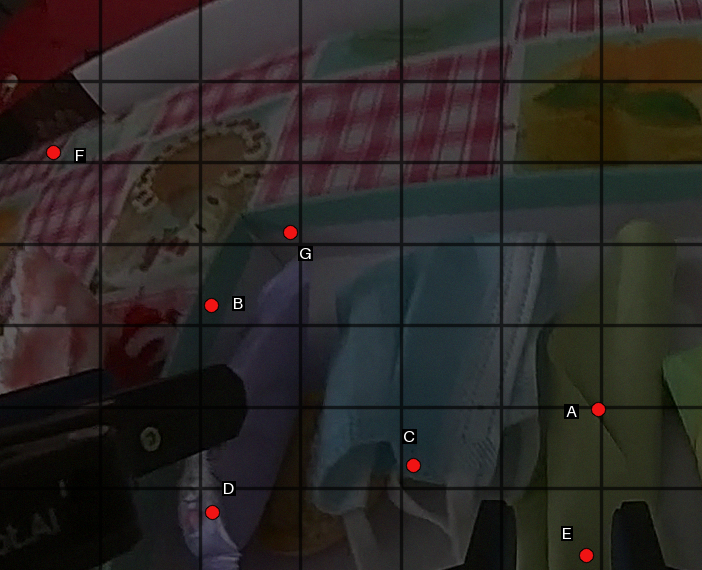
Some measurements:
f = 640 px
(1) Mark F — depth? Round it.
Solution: about 19 inches
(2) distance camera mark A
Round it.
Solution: about 6 inches
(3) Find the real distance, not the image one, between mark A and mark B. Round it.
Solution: about 6 inches
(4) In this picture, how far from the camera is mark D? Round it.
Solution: about 7 inches
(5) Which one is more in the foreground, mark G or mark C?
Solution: mark C
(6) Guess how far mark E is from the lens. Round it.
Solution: about 5 inches
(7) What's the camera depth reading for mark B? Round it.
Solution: about 10 inches
